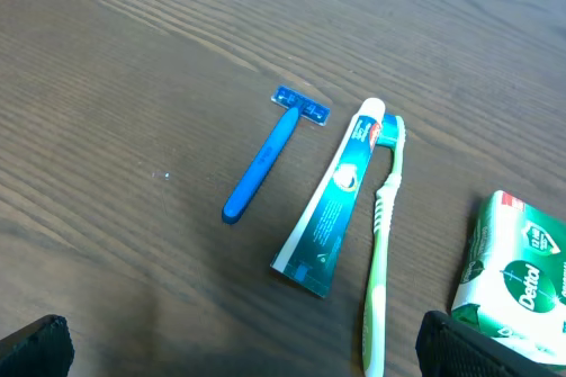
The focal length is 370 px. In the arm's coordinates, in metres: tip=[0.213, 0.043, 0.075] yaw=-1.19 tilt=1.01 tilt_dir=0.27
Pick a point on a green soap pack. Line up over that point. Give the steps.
Green soap pack: pixel (519, 302)
Where the gripper would land: (200, 372)
Gap right in the image ≈ 0.155 m
Gap up in the image ≈ 0.033 m
Image right, in the arm's axes = (cos(yaw), sin(yaw)) = (cos(-1.19), sin(-1.19)) = (0.372, -0.928)
Image up, in the arm's axes = (-sin(yaw), cos(yaw)) = (0.928, 0.372)
Move = gap right × image right + gap up × image up = 0.155 × (0.372, -0.928) + 0.033 × (0.928, 0.372) = (0.088, -0.132) m
Goal = tip + move = (0.213, 0.043) + (0.088, -0.132) = (0.301, -0.089) m
Distance to move = √(0.088² + (-0.132)²) = 0.159 m
Lined up before moving (within 0.02 m)? 0.159 ≥ 0.02, so no
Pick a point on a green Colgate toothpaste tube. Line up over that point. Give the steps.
Green Colgate toothpaste tube: pixel (306, 258)
Where the gripper would land: (200, 372)
Gap right in the image ≈ 0.053 m
Gap up in the image ≈ 0.057 m
Image right, in the arm's axes = (cos(yaw), sin(yaw)) = (cos(-1.19), sin(-1.19)) = (0.372, -0.928)
Image up, in the arm's axes = (-sin(yaw), cos(yaw)) = (0.928, 0.372)
Move = gap right × image right + gap up × image up = 0.053 × (0.372, -0.928) + 0.057 × (0.928, 0.372) = (0.073, -0.028) m
Goal = tip + move = (0.213, 0.043) + (0.073, -0.028) = (0.286, 0.015) m
Distance to move = √(0.073² + (-0.028)²) = 0.078 m
Lined up before moving (within 0.02 m)? 0.078 ≥ 0.02, so no
